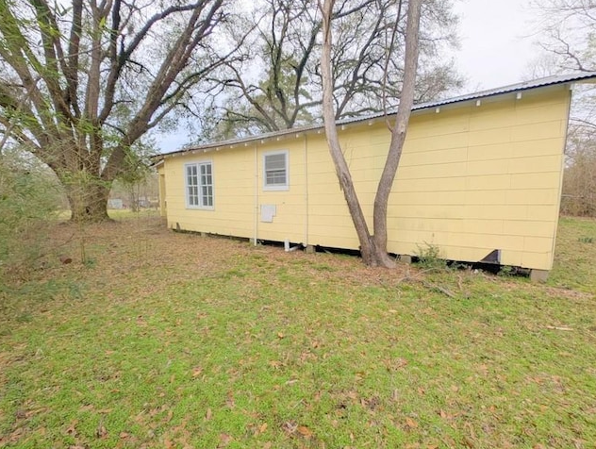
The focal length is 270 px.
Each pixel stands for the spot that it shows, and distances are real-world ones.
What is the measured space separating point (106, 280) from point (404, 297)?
4378mm

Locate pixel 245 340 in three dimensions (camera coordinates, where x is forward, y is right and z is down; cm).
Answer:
(253, -49, 109)

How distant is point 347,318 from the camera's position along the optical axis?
2.94m

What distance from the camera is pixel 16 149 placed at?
2.68m

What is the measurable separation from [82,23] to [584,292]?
710cm

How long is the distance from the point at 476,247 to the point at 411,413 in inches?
135

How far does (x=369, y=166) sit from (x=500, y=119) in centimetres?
204

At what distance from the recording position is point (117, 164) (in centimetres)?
904

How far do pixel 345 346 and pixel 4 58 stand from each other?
13.5 feet

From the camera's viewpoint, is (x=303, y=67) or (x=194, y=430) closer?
(x=194, y=430)

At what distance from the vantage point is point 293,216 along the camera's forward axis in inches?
246

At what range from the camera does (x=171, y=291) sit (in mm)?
3754

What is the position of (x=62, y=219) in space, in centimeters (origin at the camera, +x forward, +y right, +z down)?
(378, -329, -7)

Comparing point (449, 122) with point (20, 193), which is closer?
point (20, 193)

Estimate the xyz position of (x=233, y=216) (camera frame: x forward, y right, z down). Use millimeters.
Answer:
(7462, -1778, -222)

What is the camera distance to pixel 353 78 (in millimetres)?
14166

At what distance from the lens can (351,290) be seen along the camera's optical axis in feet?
12.2

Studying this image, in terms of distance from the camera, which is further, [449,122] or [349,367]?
[449,122]

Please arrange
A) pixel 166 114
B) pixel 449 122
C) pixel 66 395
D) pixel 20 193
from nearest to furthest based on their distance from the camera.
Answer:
1. pixel 66 395
2. pixel 20 193
3. pixel 449 122
4. pixel 166 114

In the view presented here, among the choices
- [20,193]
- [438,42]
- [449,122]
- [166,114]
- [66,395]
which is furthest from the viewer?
[166,114]

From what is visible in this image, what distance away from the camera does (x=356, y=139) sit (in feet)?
17.3

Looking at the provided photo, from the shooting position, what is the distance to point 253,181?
270 inches

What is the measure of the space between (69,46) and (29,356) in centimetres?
956
